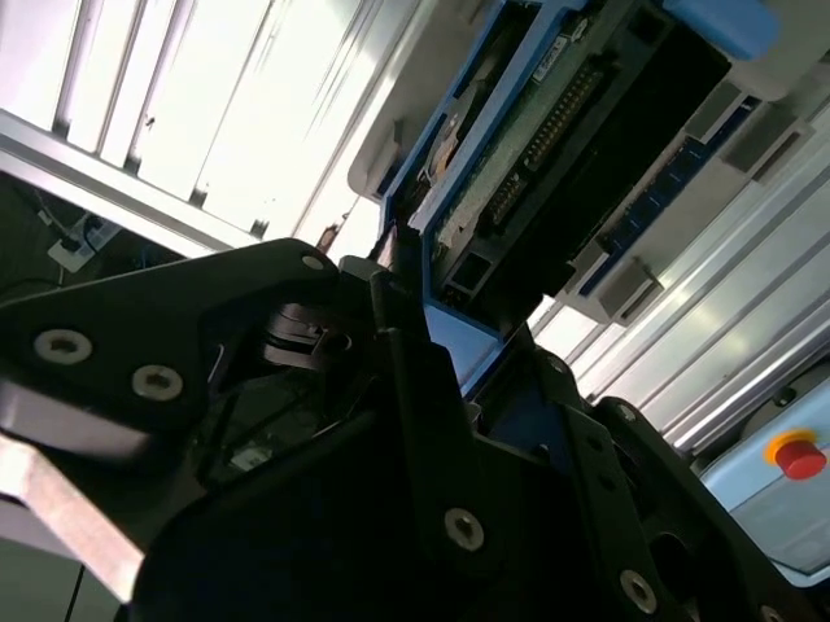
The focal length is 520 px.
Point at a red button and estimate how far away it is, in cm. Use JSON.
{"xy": [799, 459], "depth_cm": 36.1}
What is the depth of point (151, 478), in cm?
6.8
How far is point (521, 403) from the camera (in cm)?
12.1
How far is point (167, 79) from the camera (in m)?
0.28
